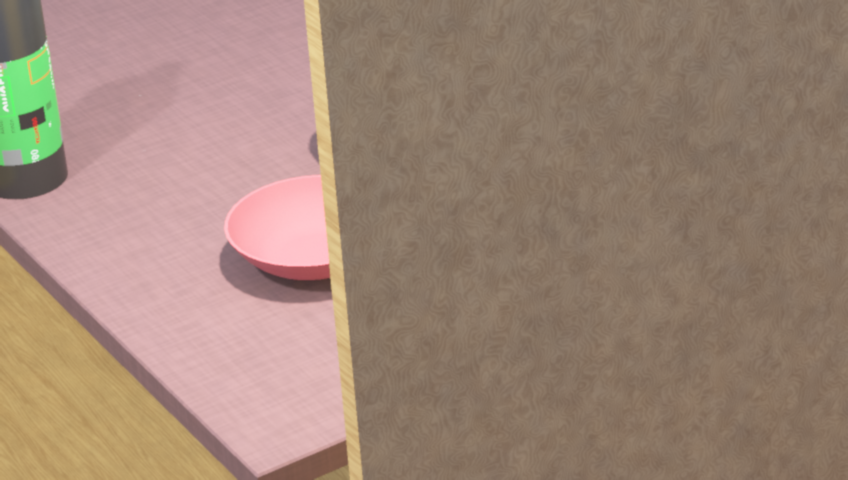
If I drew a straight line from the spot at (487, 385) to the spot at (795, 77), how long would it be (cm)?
34
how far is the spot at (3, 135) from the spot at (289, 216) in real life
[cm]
30
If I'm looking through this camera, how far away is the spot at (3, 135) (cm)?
247
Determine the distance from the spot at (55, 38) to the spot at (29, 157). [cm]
36
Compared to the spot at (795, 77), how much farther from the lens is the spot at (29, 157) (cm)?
54
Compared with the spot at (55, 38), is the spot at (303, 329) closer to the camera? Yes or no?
yes
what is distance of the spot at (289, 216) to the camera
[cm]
242
